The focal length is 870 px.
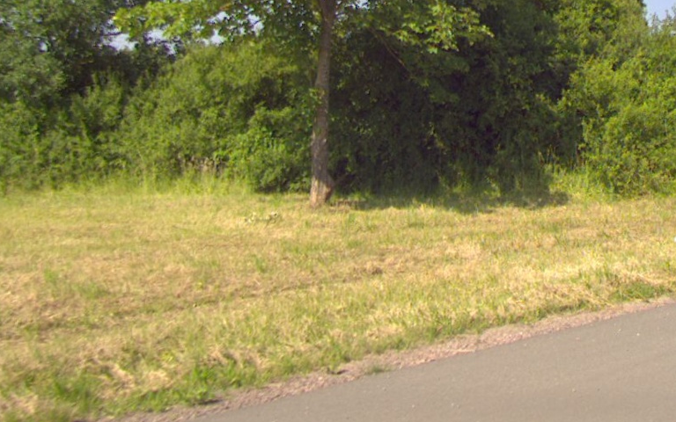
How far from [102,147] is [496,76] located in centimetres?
1011

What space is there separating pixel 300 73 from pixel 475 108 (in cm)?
376

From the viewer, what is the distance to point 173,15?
592 inches

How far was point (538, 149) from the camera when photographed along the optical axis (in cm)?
1736

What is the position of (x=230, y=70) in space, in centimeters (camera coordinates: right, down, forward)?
(-251, -318, 2058)

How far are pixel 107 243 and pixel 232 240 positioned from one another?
1819mm

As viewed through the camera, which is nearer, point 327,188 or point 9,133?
point 327,188

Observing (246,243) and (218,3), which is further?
(218,3)

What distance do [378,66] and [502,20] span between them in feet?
9.07

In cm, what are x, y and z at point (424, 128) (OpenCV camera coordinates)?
(181, -164, 1802)

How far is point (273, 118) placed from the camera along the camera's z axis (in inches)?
807

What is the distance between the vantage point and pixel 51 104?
23.0 meters

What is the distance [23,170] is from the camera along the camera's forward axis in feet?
71.7

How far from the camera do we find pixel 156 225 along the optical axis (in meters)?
15.2

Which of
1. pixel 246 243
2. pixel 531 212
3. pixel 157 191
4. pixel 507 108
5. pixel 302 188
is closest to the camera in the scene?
pixel 246 243

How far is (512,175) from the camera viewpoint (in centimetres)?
1714

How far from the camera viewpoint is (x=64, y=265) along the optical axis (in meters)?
10.1

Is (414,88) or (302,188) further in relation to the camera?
(302,188)

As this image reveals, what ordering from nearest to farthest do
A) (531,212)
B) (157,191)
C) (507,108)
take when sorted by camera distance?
1. (531,212)
2. (507,108)
3. (157,191)

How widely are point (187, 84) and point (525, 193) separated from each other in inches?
387

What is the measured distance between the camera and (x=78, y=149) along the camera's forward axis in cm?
2179

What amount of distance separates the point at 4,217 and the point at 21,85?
18.6 ft

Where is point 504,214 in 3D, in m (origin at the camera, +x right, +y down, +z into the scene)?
(2.86, 0.06, 14.85)
